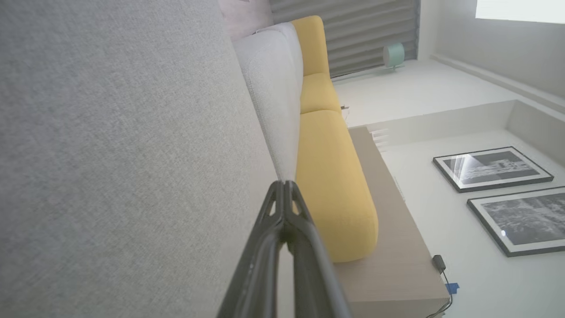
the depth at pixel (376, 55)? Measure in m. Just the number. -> 3.296
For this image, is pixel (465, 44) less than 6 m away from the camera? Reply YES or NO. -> YES
